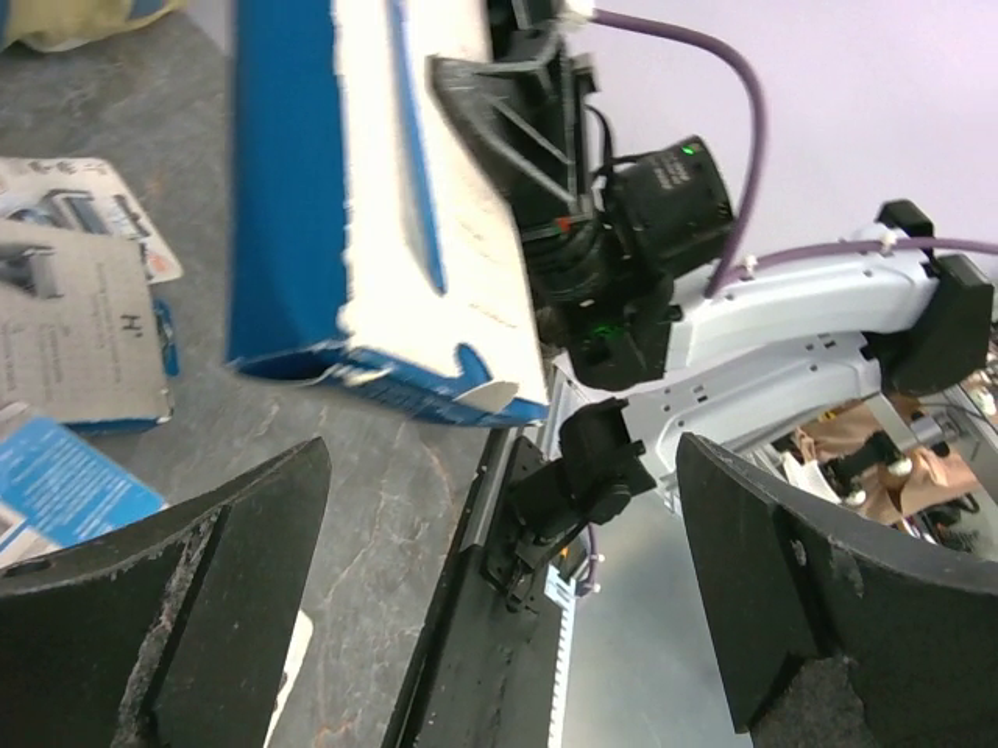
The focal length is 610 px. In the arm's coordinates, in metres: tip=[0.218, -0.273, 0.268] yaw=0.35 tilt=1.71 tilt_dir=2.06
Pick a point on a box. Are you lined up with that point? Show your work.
Box: pixel (81, 349)
Spot straight below the gripper: below the picture
Error right in the picture ≈ -0.106 m
Error up in the picture ≈ 0.152 m
Picture right, in the arm's axes = (cos(yaw), sin(yaw)) = (cos(0.35), sin(0.35)) = (0.939, 0.343)
Picture up, in the arm's axes = (-sin(yaw), cos(yaw)) = (-0.343, 0.939)
Move = error right × picture right + error up × picture up = -0.106 × (0.939, 0.343) + 0.152 × (-0.343, 0.939) = (-0.152, 0.106) m
Target = tip + move = (0.218, -0.273) + (-0.152, 0.106) = (0.066, -0.167) m
Length of the move = √((-0.152)² + 0.106²) = 0.185 m
Lined up (within 0.02 m)? 0.185 ≥ 0.02, so no
